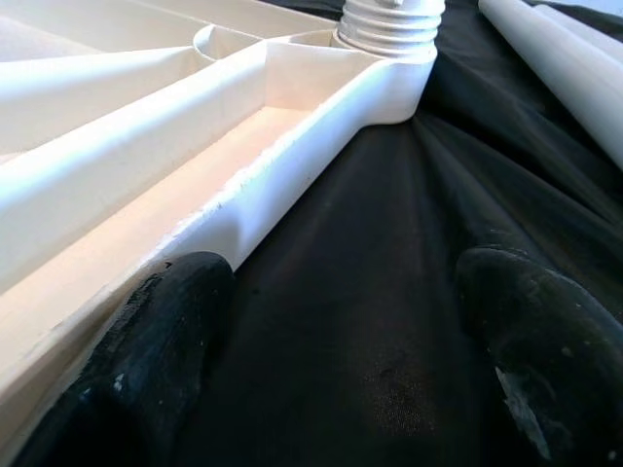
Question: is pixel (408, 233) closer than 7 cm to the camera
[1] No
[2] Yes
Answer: [1]

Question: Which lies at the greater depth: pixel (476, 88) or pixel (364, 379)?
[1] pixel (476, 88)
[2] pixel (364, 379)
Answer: [1]

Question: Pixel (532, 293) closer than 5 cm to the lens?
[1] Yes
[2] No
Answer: [2]

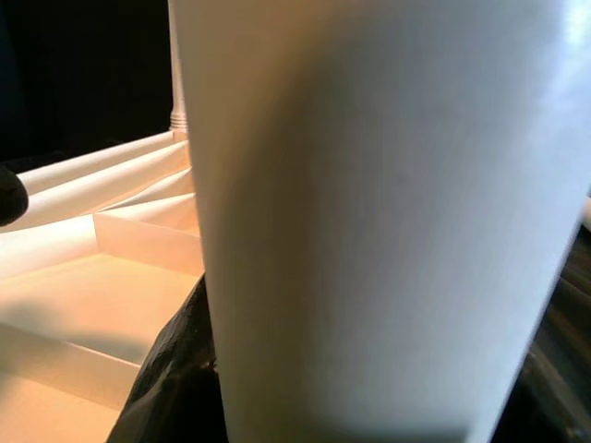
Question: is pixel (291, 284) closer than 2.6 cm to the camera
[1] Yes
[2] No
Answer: [2]

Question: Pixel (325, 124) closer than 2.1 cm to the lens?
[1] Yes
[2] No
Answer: [2]

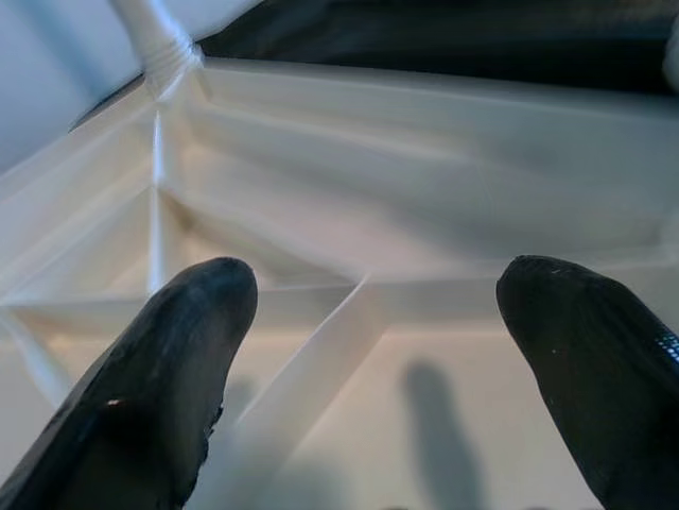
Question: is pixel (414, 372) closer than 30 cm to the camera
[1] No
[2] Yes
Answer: [2]

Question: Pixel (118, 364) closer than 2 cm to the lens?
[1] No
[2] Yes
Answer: [1]

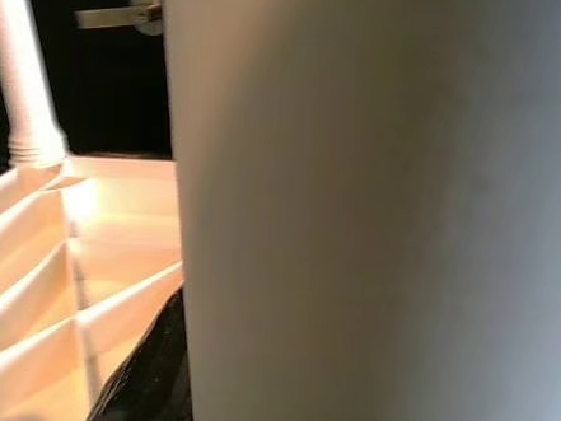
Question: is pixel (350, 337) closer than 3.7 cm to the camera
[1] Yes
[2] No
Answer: [2]

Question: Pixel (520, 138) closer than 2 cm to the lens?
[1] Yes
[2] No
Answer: [2]

